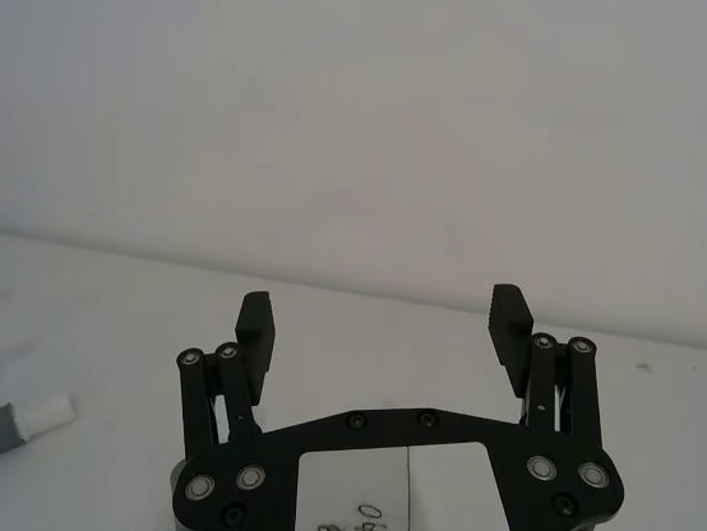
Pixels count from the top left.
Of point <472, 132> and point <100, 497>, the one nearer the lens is point <100, 497>.
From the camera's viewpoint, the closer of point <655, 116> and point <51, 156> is point <655, 116>.
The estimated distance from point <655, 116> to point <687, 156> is 3.9 cm.
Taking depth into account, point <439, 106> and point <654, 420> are 25.2 cm apart.
